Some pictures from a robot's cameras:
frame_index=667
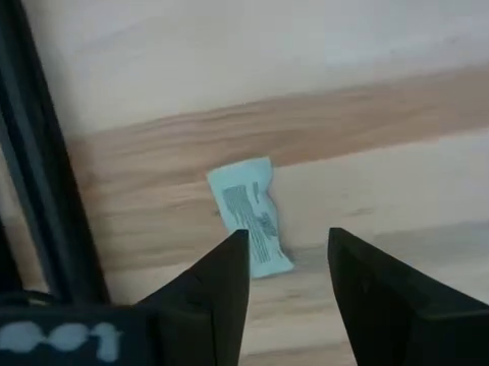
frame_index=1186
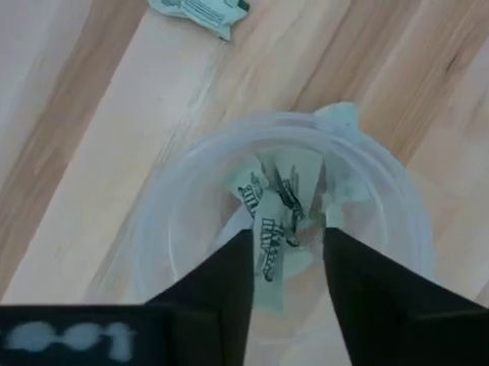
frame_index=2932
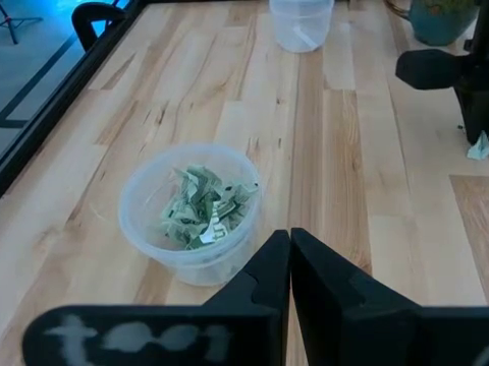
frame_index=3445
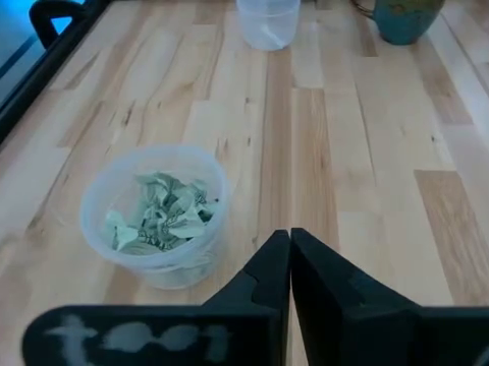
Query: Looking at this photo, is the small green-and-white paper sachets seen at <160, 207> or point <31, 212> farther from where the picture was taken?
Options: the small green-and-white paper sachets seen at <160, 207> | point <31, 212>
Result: point <31, 212>
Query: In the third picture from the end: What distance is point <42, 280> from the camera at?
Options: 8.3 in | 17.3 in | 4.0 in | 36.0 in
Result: 8.3 in
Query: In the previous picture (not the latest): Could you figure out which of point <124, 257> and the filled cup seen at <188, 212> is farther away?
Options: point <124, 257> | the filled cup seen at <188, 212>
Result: point <124, 257>
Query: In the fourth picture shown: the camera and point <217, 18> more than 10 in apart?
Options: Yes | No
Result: Yes
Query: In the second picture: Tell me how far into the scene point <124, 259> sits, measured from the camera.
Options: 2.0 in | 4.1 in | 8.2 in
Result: 8.2 in
